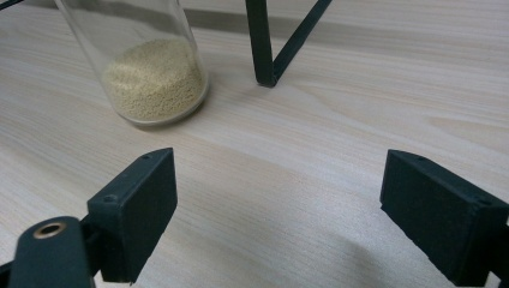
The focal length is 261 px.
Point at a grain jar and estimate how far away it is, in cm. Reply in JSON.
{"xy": [149, 72], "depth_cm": 10.8}
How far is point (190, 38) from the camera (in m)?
0.117
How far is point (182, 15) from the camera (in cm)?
11.2
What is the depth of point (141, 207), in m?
0.047
